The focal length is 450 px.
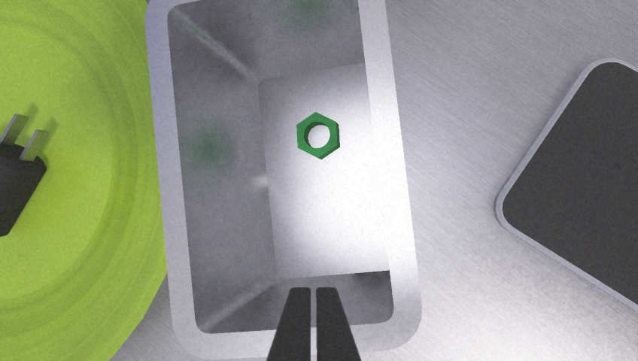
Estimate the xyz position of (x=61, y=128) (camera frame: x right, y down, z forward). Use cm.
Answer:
(-11.9, -2.4, 20.7)

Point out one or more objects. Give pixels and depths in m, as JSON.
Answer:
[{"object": "nut", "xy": [305, 131], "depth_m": 0.181}, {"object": "bin", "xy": [269, 189], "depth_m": 0.189}, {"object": "plug", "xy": [18, 171], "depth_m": 0.187}]

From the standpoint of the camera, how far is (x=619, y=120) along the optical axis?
6.34 inches

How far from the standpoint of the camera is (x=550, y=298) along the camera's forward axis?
171mm

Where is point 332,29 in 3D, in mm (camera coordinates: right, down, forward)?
(4, -49, 145)

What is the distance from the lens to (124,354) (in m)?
0.202

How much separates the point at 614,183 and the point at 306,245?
0.383 ft

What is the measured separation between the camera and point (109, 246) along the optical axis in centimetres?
19.6

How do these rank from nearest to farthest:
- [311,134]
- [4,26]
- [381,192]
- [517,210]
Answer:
1. [381,192]
2. [517,210]
3. [311,134]
4. [4,26]

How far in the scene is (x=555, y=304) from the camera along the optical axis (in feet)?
0.559

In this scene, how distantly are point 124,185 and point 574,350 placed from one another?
0.194 meters

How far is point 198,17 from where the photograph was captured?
0.126 m

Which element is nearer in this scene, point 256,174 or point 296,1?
point 296,1

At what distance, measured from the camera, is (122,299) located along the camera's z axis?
0.597 feet

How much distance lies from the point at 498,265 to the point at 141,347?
0.157 m

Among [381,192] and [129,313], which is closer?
[381,192]

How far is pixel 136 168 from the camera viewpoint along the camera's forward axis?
193 millimetres

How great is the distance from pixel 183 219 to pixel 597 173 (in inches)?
5.66
